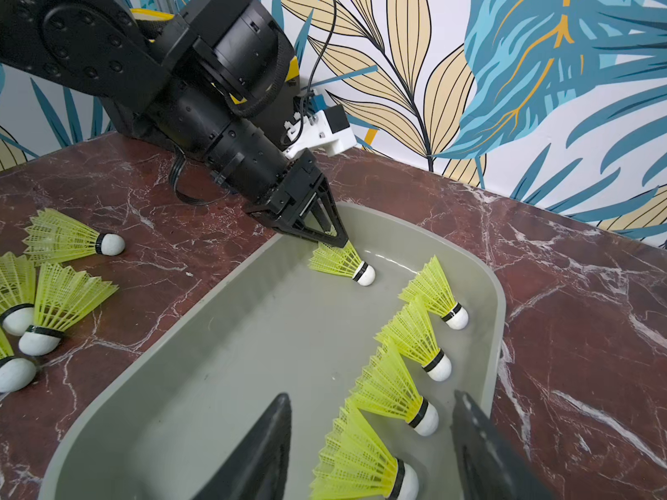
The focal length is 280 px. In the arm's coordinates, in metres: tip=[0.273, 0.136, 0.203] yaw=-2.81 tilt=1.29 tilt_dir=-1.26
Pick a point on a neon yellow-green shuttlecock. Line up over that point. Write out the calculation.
Neon yellow-green shuttlecock: pixel (429, 287)
Where the gripper would land: (352, 492)
Gap right in the image ≈ 0.075 m
Gap up in the image ≈ 0.168 m
Image right, in the arm's axes = (cos(yaw), sin(yaw)) = (cos(-2.81), sin(-2.81)) = (-0.946, -0.326)
Image up, in the arm's axes = (-sin(yaw), cos(yaw)) = (0.326, -0.946)
Move = gap right × image right + gap up × image up = 0.075 × (-0.946, -0.326) + 0.168 × (0.326, -0.946) = (-0.016, -0.183) m
Goal = tip + move = (0.273, 0.136) + (-0.016, -0.183) = (0.257, -0.047) m
Length of the move = √((-0.016)² + (-0.183)²) = 0.184 m
Lined up to begin with (within 0.02 m)? 0.184 ≥ 0.02, so no
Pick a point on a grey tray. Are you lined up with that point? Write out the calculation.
Grey tray: pixel (279, 332)
Where the gripper would land: (352, 492)
Gap right in the image ≈ -0.088 m
Gap up in the image ≈ 0.133 m
Image right, in the arm's axes = (cos(yaw), sin(yaw)) = (cos(-2.81), sin(-2.81)) = (-0.946, -0.326)
Image up, in the arm's axes = (-sin(yaw), cos(yaw)) = (0.326, -0.946)
Move = gap right × image right + gap up × image up = -0.088 × (-0.946, -0.326) + 0.133 × (0.326, -0.946) = (0.127, -0.097) m
Goal = tip + move = (0.273, 0.136) + (0.127, -0.097) = (0.400, 0.039) m
Length of the move = √(0.127² + (-0.097)²) = 0.160 m
Lined up (within 0.02 m)? 0.160 ≥ 0.02, so no
